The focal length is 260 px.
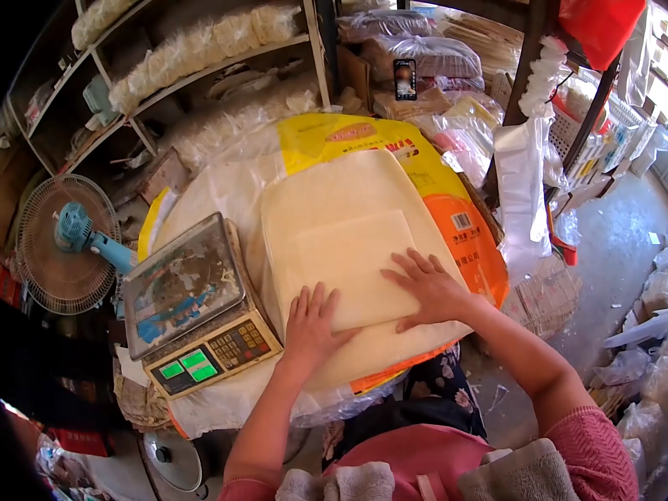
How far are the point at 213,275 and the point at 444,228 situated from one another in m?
0.492

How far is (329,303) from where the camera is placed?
0.421 m

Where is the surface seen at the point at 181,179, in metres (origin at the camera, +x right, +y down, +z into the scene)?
(-0.589, -0.268, 0.836)

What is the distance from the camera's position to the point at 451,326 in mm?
393

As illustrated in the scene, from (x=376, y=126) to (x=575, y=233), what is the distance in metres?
1.317

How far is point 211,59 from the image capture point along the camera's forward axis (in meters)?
0.559

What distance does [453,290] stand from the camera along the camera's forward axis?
0.349 m

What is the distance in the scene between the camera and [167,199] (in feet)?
2.445

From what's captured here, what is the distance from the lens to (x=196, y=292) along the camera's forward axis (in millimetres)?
458

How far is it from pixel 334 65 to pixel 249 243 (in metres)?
0.985

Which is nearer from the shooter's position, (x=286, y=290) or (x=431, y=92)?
(x=286, y=290)

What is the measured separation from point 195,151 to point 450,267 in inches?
36.48

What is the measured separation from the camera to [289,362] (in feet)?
1.158

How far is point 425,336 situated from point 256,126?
2.790ft

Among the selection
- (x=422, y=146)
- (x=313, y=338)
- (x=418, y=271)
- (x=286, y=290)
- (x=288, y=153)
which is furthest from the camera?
(x=288, y=153)

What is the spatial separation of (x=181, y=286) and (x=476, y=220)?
66.5cm

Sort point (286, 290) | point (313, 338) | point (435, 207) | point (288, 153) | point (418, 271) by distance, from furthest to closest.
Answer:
point (288, 153) → point (435, 207) → point (286, 290) → point (418, 271) → point (313, 338)

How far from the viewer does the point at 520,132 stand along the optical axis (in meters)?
0.301

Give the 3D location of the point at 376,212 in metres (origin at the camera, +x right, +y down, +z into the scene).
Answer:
(0.083, -0.076, 0.502)

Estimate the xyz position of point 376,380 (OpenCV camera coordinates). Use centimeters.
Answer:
(7.5, 24.3, 43.1)

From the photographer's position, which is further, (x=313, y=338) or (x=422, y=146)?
(x=422, y=146)

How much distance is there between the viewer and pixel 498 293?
46.6cm

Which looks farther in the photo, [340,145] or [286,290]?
[340,145]
